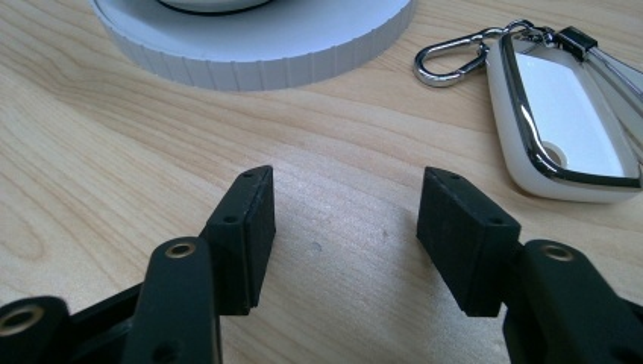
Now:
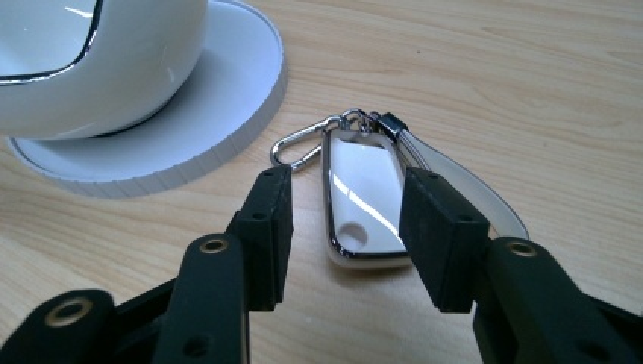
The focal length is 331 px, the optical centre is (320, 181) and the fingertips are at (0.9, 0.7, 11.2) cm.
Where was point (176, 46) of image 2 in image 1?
out of view
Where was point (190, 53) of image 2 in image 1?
out of view
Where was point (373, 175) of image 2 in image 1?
[561, 94]
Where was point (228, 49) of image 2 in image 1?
out of view
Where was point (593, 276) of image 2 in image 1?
out of view
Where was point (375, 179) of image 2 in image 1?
[563, 99]
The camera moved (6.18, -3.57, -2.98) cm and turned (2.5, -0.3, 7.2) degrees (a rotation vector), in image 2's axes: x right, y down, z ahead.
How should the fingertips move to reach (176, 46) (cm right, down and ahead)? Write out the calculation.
Same point in image 1: out of view, so can't triangulate
Estimated depth ≈ 14.5 cm
Right of the camera = (x - centre x) × depth / focal length = (176 - 320) × 14.5 / 331 = -6.3 cm
Down from the camera = (y - centre y) × depth / focal length = (46 - 181) × 14.5 / 331 = -5.9 cm
From the fingertips = (right, down, depth) - fingertips = (-6.3, -5.9, 14.5) - (0.9, 0.7, 11.2) = (-7.2, -6.6, 3.3) cm
Between the fingers? no
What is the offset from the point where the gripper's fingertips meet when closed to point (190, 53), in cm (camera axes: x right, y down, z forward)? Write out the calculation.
Same point in image 1: out of view, so can't triangulate
Estimated depth ≈ 15.8 cm
Right of the camera = (x - centre x) × depth / focal length = (190 - 320) × 15.8 / 331 = -6.2 cm
Down from the camera = (y - centre y) × depth / focal length = (53 - 181) × 15.8 / 331 = -6.1 cm
From the fingertips = (right, down, depth) - fingertips = (-6.2, -6.1, 15.8) - (0.9, 0.7, 11.2) = (-7.1, -6.8, 4.6) cm
Between the fingers? no
